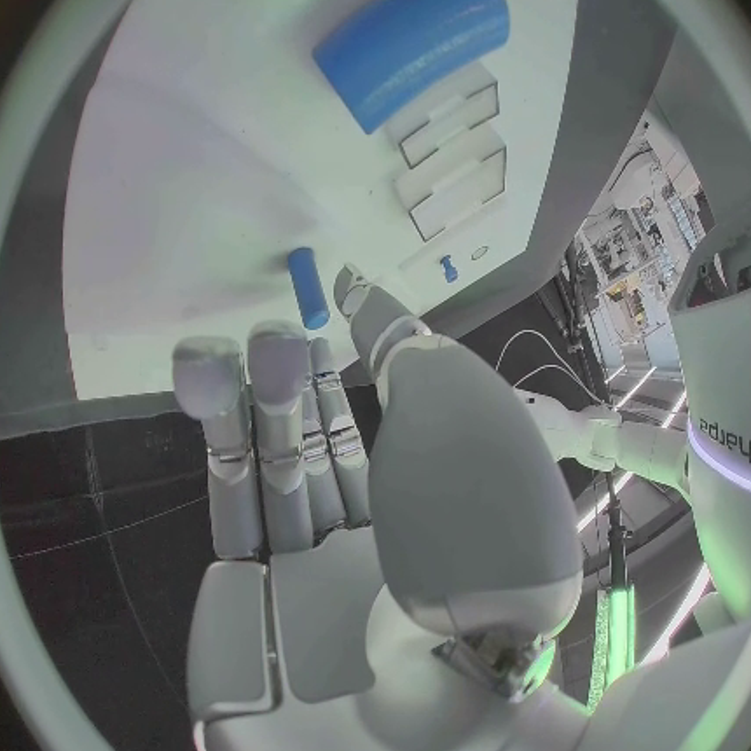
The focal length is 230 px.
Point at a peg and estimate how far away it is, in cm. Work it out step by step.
Position in the image: (310, 285)
Opposite edges: (297, 248), (318, 329)
Apparent size = sqrt((318 - 297)**2 + (329 - 248)**2) = 84 px
Actual size ~ 4.4 cm
Distance from the camera = focal length * actual size / apparent size = 230 * 4.4 / 84 = 12.0 cm
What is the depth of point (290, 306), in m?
0.180
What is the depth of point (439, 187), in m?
0.118
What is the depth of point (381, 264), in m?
0.193
